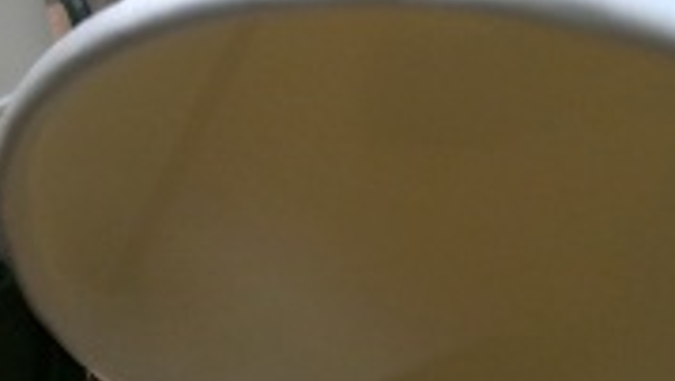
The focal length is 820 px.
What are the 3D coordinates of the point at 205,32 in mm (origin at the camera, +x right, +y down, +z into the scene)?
(-8, -10, 52)

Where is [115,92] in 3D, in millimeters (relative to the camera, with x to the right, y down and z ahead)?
(-16, -7, 57)

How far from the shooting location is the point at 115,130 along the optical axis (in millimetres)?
60

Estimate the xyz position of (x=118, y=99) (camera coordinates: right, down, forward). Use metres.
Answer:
(-0.016, -0.006, 0.058)

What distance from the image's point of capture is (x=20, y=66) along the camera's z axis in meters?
0.22

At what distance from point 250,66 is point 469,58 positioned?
1.4 cm

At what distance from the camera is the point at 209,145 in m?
0.06

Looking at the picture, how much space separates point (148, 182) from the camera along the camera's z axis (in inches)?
2.53

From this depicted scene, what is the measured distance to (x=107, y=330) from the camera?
3.15 inches

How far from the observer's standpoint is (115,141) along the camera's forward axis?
61 millimetres

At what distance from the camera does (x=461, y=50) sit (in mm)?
49

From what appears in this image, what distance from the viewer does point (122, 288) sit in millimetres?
75

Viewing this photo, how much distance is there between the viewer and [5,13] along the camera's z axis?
0.21 metres
